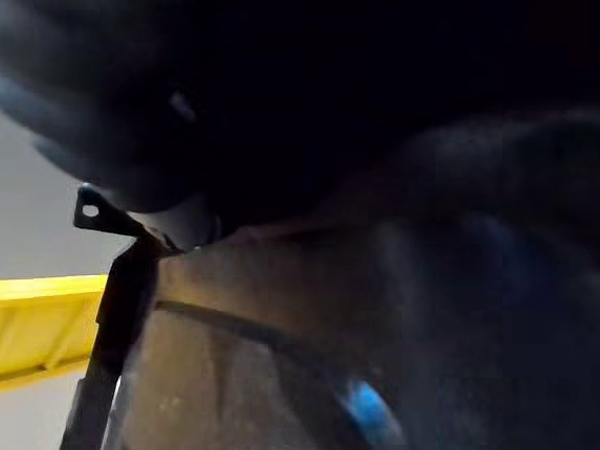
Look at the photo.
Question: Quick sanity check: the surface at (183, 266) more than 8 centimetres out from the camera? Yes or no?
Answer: Yes.

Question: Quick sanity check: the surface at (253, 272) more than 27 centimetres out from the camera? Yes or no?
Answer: No.

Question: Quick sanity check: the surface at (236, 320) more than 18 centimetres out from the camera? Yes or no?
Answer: No.

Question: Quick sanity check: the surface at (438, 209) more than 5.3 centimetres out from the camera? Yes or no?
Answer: Yes.

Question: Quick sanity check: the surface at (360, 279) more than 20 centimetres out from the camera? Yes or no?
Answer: No.

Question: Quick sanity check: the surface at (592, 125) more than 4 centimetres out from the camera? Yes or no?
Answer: Yes.

